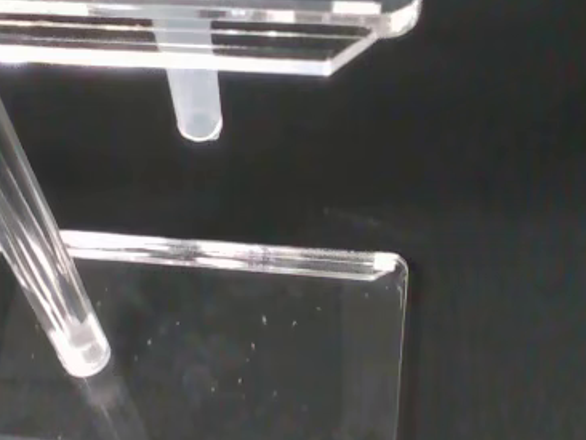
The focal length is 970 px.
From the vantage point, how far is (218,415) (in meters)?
0.297

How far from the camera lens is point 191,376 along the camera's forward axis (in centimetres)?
30.5

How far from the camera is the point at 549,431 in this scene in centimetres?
29.2

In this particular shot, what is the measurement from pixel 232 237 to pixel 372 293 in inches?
2.11

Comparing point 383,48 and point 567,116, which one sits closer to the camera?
point 567,116

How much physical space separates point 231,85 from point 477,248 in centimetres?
11.8

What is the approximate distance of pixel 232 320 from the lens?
317mm

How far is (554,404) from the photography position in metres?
0.297

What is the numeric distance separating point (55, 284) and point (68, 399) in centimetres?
5.4

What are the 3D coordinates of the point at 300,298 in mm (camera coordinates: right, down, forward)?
(2, 26, 321)

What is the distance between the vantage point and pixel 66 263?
26.6cm

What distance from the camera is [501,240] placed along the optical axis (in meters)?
0.333

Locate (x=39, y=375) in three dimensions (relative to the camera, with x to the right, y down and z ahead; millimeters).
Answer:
(-81, 50, 308)

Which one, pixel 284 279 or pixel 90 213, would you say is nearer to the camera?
pixel 284 279

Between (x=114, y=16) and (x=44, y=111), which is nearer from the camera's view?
(x=114, y=16)

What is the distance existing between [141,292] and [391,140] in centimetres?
10.8

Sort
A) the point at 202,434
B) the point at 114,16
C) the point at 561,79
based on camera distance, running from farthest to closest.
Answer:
the point at 561,79
the point at 202,434
the point at 114,16

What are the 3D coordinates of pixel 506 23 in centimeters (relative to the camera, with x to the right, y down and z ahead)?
(8.3, -7.7, 39.4)

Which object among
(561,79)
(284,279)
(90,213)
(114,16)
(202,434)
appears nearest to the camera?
(114,16)

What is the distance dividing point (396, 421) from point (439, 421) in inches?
0.51

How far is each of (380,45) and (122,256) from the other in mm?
136

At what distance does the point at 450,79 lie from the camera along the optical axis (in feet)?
1.242

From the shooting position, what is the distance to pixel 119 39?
13.9cm
